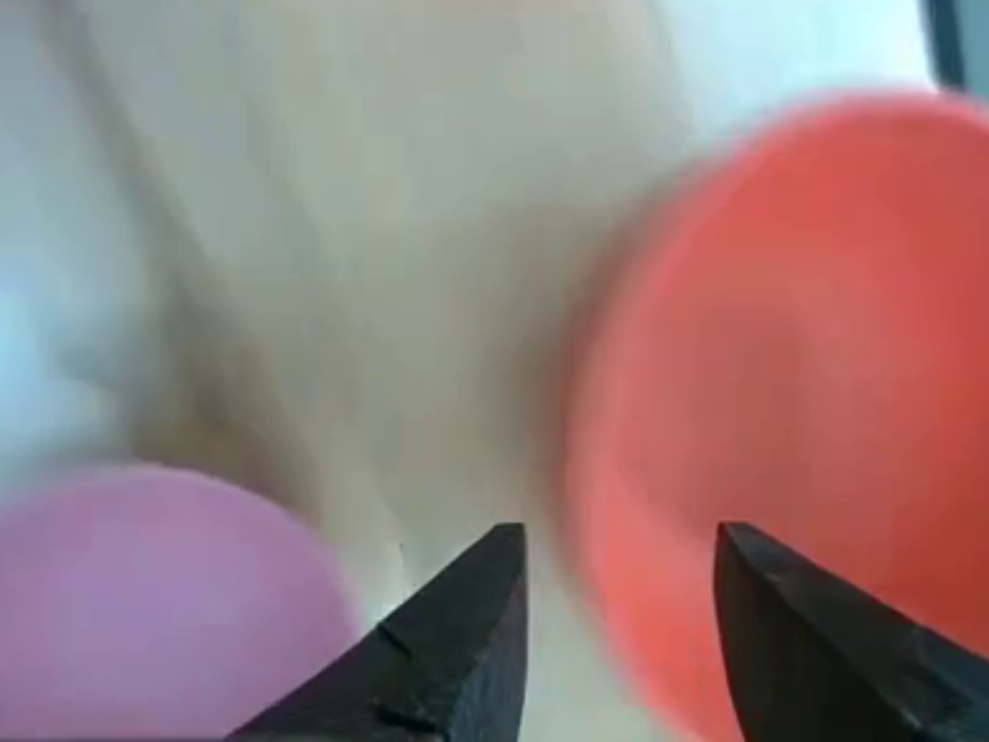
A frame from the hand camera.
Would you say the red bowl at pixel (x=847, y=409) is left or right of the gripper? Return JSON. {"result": "right"}
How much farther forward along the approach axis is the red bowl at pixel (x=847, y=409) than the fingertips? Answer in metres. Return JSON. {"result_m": 0.136}
